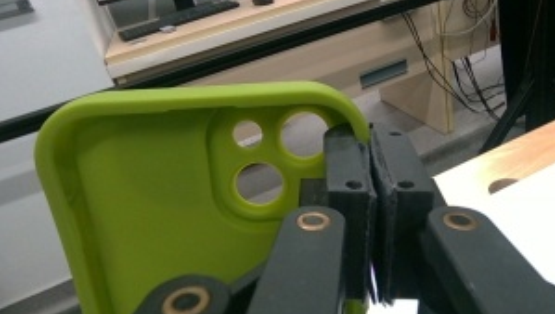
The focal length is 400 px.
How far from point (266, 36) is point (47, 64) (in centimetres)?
64.8

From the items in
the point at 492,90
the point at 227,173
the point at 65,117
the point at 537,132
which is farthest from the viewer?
the point at 492,90

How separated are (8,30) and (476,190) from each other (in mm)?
1214

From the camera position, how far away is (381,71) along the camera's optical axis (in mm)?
1571

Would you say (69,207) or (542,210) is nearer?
(69,207)

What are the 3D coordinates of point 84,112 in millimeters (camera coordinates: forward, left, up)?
(100, 46, 11)

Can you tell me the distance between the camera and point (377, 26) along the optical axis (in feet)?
4.829

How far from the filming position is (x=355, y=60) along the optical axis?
151.2 centimetres

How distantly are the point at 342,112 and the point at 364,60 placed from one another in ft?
4.935

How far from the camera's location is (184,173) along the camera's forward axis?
11.9cm

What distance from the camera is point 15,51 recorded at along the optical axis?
3.781ft

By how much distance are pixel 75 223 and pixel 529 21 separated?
5.163 ft

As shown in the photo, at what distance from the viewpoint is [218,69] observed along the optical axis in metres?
1.041

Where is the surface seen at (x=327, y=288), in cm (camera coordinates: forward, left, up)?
(5.7, -0.7, -1.8)

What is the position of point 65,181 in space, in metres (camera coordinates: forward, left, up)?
(0.108, 0.053, -0.006)

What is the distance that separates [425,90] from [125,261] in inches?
73.12

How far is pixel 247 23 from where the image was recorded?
1.293m

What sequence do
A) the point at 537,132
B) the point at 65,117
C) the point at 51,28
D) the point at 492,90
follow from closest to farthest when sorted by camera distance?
1. the point at 65,117
2. the point at 537,132
3. the point at 51,28
4. the point at 492,90

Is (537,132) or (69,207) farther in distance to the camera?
(537,132)

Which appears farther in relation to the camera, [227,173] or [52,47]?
[52,47]

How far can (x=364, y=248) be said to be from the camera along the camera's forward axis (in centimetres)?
8.1

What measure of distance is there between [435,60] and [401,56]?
16.6 centimetres

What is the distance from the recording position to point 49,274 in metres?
1.485
